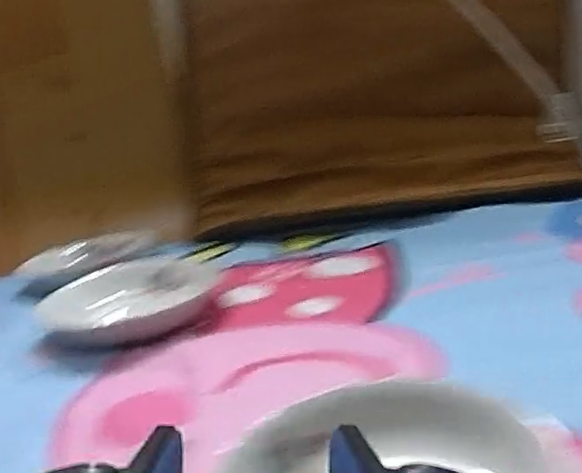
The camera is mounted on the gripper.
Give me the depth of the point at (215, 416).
Around 278mm
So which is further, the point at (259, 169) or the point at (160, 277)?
The point at (259, 169)
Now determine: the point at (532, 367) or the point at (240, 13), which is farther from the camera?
The point at (240, 13)
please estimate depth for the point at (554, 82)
Around 620mm
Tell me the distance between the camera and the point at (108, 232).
Around 634mm
